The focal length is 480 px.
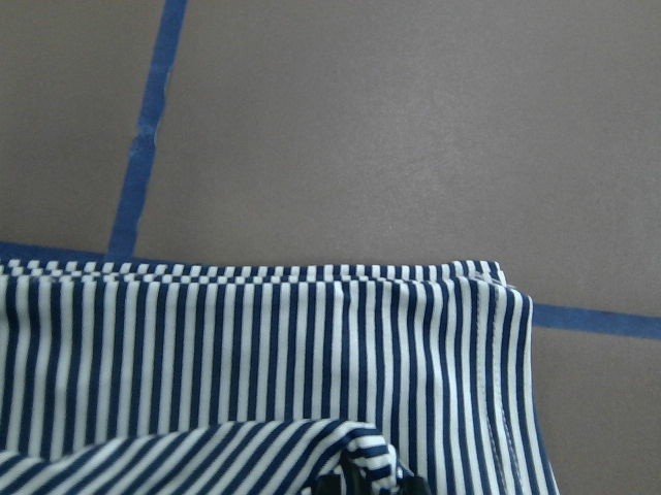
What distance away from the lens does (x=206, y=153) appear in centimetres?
20.3

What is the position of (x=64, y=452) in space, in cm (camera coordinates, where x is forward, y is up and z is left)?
(15.3, -6.7, 8.6)

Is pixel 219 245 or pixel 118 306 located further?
pixel 219 245

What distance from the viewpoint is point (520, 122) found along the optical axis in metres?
0.234

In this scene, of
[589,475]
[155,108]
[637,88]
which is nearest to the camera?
[589,475]

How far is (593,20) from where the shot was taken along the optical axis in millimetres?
266

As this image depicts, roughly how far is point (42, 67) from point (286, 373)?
0.168 m

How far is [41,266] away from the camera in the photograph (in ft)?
0.567

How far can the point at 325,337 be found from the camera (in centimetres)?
17.4

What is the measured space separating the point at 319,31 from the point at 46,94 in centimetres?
12.6

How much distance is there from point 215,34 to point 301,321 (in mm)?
143

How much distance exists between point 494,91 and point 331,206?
10.7 centimetres

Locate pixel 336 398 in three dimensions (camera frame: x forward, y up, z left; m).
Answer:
(0.168, -0.054, -0.002)

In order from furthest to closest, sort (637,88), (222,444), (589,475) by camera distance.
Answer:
(637,88)
(589,475)
(222,444)

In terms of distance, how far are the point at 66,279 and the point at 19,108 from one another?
0.084 metres

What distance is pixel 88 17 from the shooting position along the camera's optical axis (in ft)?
0.712

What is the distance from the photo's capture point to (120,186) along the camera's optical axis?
19.2 centimetres

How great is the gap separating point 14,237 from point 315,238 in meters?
0.114

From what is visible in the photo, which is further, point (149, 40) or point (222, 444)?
point (149, 40)

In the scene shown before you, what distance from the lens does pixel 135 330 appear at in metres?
0.166

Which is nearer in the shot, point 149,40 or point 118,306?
point 118,306

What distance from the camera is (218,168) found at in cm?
20.1

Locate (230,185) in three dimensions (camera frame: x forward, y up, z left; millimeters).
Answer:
(200, 26, 42)
